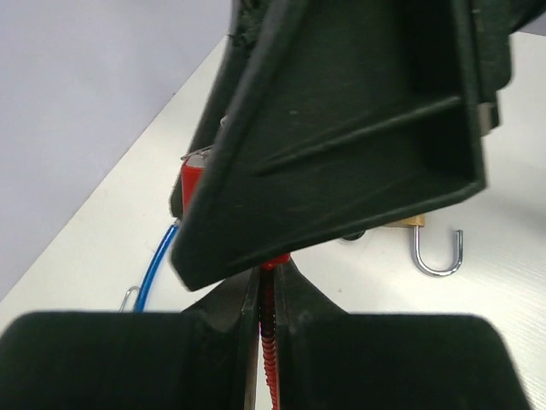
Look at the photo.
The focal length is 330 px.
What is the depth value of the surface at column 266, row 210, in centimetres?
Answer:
8.2 cm.
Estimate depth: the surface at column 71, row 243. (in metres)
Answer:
0.559 m.
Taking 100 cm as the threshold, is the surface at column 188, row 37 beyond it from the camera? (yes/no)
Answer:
No.
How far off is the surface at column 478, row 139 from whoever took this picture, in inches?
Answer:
2.9 in.
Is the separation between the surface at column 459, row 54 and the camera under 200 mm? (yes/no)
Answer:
Yes.
